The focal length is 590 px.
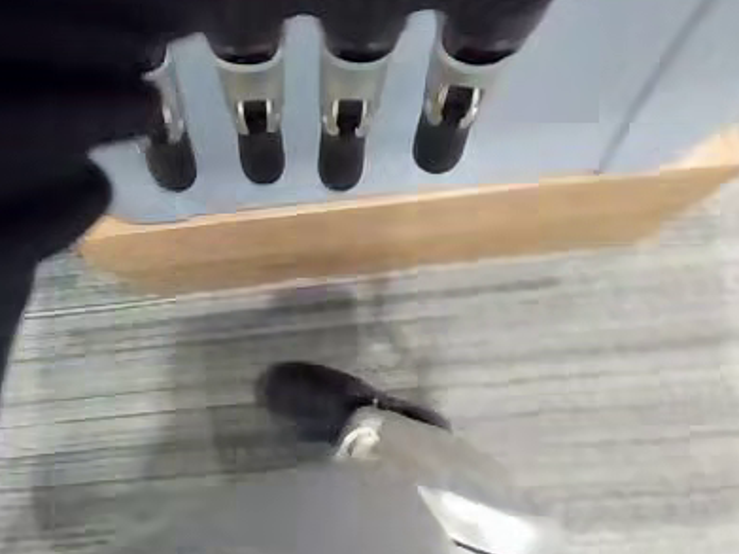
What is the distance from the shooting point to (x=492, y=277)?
60.4cm

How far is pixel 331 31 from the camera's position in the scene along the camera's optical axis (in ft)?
0.349

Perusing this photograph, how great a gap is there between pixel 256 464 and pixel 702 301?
439 mm

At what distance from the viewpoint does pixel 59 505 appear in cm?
55.0

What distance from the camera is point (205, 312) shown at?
0.586m

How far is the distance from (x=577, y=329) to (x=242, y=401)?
32.2cm

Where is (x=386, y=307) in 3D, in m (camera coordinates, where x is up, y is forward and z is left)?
(-0.029, 0.596, -0.015)

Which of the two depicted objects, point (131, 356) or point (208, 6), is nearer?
point (208, 6)

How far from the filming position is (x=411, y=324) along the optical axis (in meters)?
0.596

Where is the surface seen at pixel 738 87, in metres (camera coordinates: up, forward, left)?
(0.081, 0.279, -0.153)

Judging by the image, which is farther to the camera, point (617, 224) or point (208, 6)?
point (617, 224)

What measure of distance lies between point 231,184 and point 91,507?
381mm

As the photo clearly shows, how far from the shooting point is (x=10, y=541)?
1.783ft

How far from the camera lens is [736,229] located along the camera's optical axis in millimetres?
620

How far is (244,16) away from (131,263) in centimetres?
42.5

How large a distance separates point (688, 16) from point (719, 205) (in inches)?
18.15

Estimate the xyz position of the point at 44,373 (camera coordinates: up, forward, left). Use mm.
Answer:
(-99, 568, 328)

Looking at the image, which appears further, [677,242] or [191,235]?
[677,242]

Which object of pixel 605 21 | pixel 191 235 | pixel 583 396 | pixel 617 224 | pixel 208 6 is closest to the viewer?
pixel 208 6

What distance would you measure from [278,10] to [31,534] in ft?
2.024

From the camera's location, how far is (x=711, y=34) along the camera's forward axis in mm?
230

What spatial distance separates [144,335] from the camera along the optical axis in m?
0.579

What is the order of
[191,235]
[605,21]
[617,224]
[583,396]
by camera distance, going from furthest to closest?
[583,396]
[617,224]
[191,235]
[605,21]
